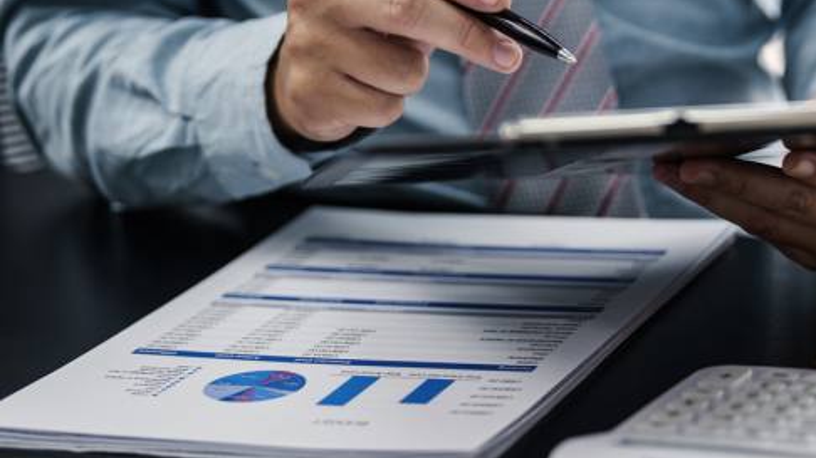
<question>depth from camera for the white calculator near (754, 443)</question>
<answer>around 633 millimetres</answer>
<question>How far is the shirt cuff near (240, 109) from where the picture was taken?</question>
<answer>around 947 millimetres</answer>
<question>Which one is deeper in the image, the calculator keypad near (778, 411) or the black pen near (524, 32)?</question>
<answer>the black pen</answer>
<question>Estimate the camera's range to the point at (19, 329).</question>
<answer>around 845 millimetres</answer>
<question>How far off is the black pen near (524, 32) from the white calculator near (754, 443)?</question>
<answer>around 221 millimetres</answer>
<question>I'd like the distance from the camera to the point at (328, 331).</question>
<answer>around 800 millimetres</answer>
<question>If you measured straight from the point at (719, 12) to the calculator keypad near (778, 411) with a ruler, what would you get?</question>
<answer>around 525 millimetres</answer>
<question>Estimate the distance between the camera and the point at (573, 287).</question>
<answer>around 860 millimetres</answer>
